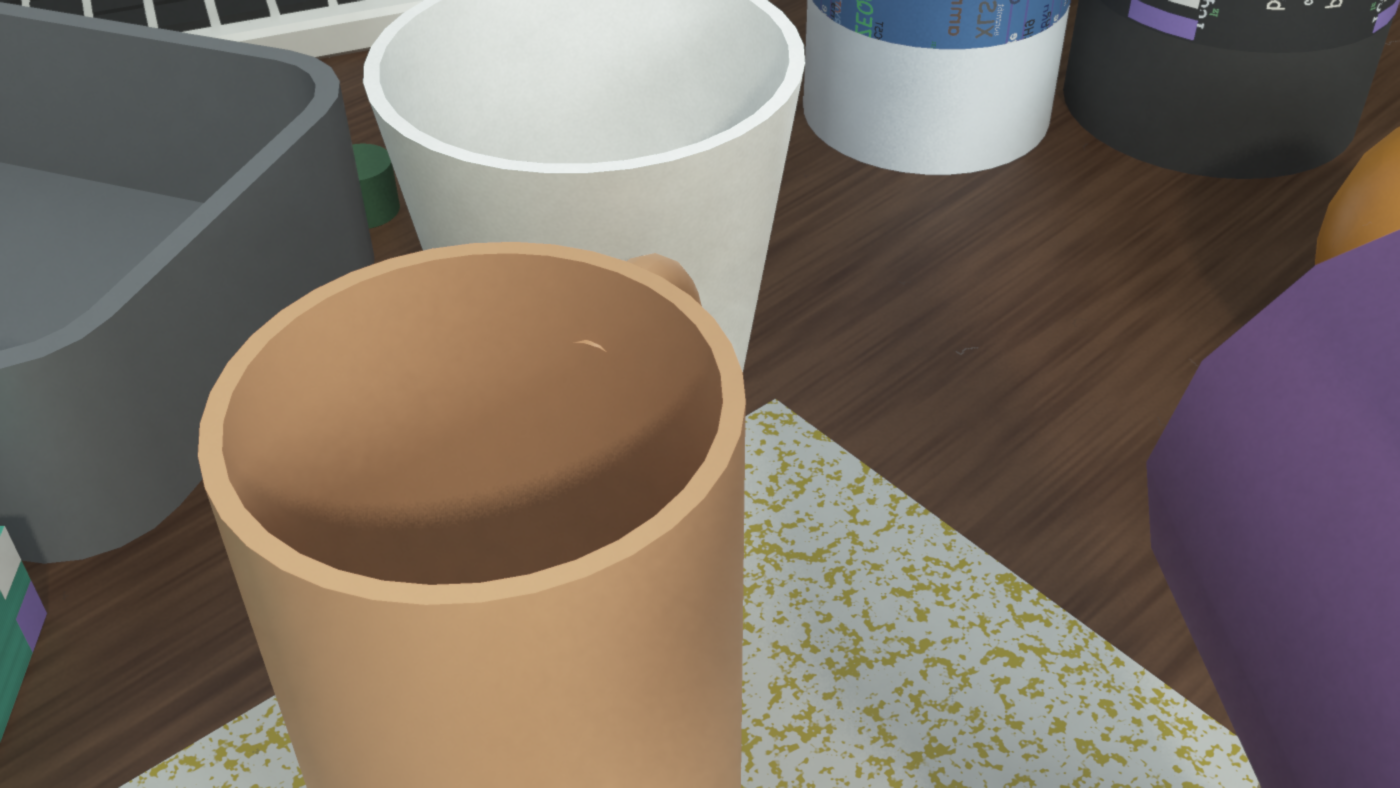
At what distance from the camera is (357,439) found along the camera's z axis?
226mm

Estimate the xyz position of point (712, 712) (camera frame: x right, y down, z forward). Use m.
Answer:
(0.002, 0.046, 0.207)

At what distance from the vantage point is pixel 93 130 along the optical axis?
1.308ft

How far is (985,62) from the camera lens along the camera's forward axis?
392 millimetres

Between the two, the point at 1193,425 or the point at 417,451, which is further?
the point at 417,451

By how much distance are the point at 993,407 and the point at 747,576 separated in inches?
3.14

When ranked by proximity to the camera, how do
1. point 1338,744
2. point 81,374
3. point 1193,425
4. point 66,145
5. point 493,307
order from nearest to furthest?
point 1338,744, point 1193,425, point 493,307, point 81,374, point 66,145

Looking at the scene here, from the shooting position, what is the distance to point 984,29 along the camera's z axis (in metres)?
0.39

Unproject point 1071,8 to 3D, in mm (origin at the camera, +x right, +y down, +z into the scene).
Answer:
(129, -134, 494)

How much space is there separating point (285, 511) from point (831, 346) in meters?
0.17

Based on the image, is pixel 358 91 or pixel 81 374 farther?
pixel 358 91

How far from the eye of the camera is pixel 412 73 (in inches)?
11.72

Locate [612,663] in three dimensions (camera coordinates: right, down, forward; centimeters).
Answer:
(-1.1, 3.4, 17.9)

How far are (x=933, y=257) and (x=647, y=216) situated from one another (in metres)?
0.14

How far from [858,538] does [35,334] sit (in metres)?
0.21

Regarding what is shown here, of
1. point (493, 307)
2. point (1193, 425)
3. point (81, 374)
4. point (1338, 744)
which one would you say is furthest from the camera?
point (81, 374)

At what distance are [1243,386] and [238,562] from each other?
0.12 meters

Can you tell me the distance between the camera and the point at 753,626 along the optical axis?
28.8 cm

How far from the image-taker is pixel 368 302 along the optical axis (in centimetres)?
21.3

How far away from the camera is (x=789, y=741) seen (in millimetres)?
268

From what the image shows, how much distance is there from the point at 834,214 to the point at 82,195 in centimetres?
21.4

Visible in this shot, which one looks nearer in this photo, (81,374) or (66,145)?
(81,374)

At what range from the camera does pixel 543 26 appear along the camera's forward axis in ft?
1.04
